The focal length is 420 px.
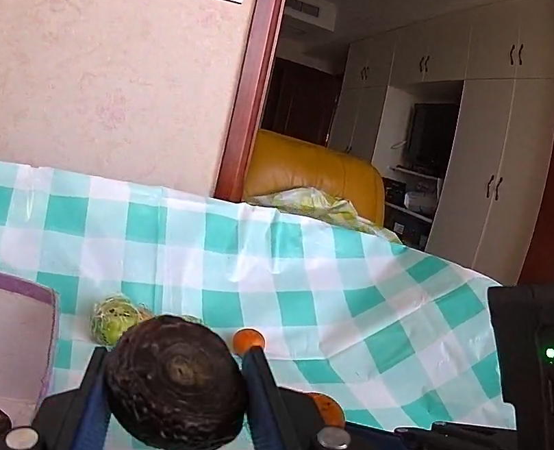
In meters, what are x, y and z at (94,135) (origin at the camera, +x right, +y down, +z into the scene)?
(-0.410, -0.213, 0.889)

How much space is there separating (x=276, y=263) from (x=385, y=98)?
3209mm

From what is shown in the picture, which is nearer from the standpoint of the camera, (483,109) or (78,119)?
(78,119)

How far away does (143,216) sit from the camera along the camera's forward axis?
57.2 centimetres

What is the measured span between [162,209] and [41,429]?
53.5cm

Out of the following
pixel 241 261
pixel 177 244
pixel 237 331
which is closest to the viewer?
pixel 237 331

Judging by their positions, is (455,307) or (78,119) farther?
(78,119)

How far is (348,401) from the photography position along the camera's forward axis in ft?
1.59

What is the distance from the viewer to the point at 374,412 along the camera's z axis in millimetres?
474

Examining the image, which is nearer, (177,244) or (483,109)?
(177,244)

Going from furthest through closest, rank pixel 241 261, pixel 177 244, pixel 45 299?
pixel 241 261 → pixel 177 244 → pixel 45 299

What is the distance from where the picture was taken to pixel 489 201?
2.20 metres

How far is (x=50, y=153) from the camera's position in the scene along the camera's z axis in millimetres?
867

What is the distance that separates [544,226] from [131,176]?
5.781 ft

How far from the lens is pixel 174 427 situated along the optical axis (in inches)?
3.59

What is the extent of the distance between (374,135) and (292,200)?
7.448 feet

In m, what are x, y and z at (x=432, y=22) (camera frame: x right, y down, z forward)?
(1.299, -1.571, 2.917)

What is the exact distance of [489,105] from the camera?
2276mm

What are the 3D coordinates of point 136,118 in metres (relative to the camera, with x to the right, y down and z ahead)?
(-0.313, -0.250, 0.910)

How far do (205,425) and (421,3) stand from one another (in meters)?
3.57

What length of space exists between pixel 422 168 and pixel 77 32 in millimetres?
2899

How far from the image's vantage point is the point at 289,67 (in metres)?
4.92

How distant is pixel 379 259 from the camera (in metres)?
0.72
